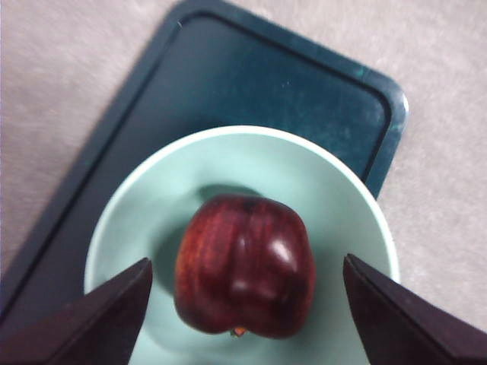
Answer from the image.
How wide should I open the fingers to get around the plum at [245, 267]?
6.1 cm
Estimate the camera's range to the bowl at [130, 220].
15.9 cm
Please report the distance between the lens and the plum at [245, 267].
14.2 cm
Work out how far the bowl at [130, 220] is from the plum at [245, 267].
5.8 cm
